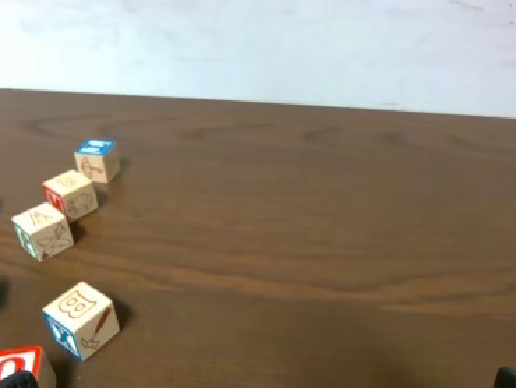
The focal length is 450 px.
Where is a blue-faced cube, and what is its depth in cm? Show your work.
Pixel: (98, 163)
Edges: (76, 161), (119, 161)
Size in the image = 119 - 76 = 43 px
True size ≈ 3.9 cm
Depth = focal length · true size / size in the image = 450 · 3.9 / 43 = 40.8 cm
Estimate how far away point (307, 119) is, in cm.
54.6
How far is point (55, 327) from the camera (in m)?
0.271
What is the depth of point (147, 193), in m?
0.420
